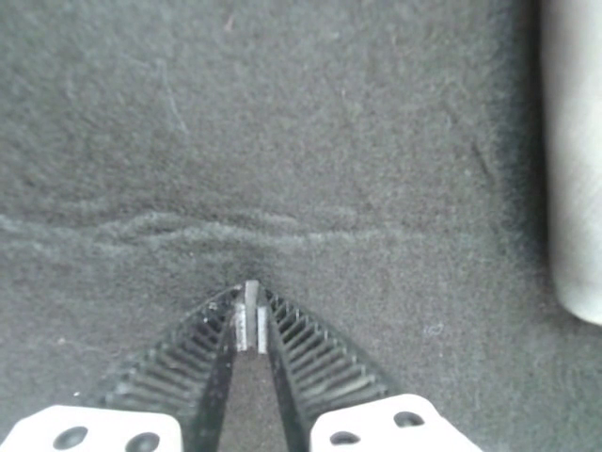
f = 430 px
* **depth at the black table cover seen at (281, 141) (centimetres):** 14.2
* **camera depth of the spot at pixel (219, 213) (centimetres):** 14.8
* **farthest of the spot at pixel (578, 48) and the spot at pixel (428, 362):** spot at pixel (428, 362)
* **camera range to the spot at pixel (473, 273) (centimetres):** 16.1
* **the black table cover seen at (281, 141) to the spot at pixel (238, 169) straight line (centimetres):** 1.7
* **the spot at pixel (263, 139) depth value (centimetres):** 14.1
